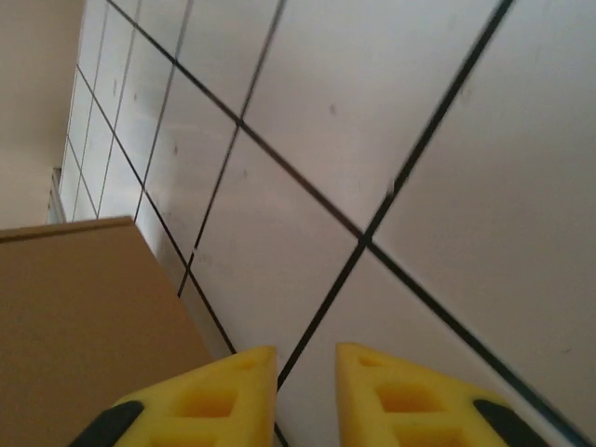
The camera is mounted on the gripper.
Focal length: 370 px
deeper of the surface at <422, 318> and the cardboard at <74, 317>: the cardboard at <74, 317>
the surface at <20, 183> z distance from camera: 583 mm
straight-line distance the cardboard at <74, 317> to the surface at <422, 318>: 173 mm
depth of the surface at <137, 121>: 306 mm
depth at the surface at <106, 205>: 371 mm
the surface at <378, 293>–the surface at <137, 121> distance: 266 mm
